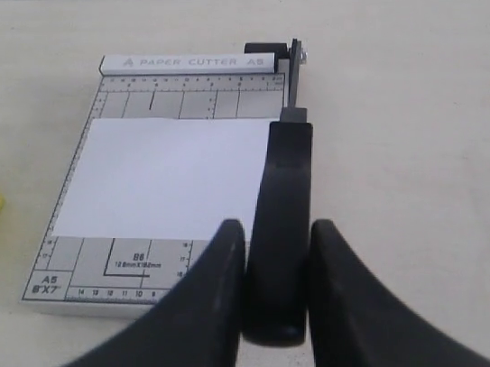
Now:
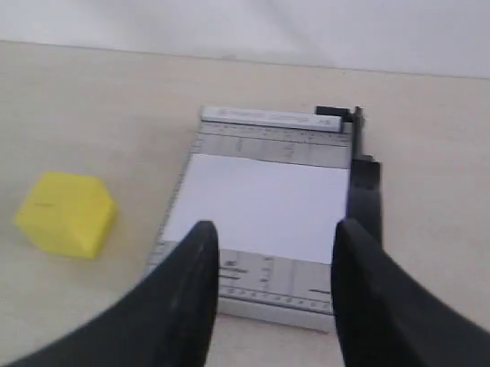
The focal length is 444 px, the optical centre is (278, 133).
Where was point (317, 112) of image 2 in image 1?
[246, 50]
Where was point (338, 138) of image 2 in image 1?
[273, 80]
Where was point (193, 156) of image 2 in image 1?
[92, 122]
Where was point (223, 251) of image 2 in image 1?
[130, 241]
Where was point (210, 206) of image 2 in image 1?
[111, 185]
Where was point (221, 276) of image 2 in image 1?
[127, 275]
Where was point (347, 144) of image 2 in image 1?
[283, 87]
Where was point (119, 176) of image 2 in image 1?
[5, 156]
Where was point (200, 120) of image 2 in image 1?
[102, 75]
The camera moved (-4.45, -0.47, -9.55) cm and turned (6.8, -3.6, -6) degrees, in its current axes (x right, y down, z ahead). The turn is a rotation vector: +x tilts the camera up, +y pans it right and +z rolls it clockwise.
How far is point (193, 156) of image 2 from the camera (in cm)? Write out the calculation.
In image 1: (92, 122)
Lens distortion: small
Without the rotation = (92, 122) rotated by (-6.8, 3.6, 6) degrees = (123, 157)
Parallax in x = 123 - 193 = -70 px
Pixels from centre = 123 - 278 = -155 px
Depth = (focal length * move right - pixels from centre * move ahead) / parallax = (444 * (-4.45) - (-155) * (-9.55)) / (-70) = (-1975.8 - 1480.25) / (-70) = -3456.05 / (-70) = 49.4 cm
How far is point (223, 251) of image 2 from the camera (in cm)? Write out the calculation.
In image 1: (130, 241)
Lens distortion: small
Without the rotation = (130, 241) rotated by (-6.8, 3.6, 6) degrees = (143, 281)
Parallax in x = 143 - 223 = -80 px
Pixels from centre = 143 - 278 = -135 px
Depth = (focal length * move right - pixels from centre * move ahead) / parallax = (444 * (-4.45) - (-135) * (-9.55)) / (-80) = (-1975.8 - 1289.25) / (-80) = -3265.05 / (-80) = 40.8 cm
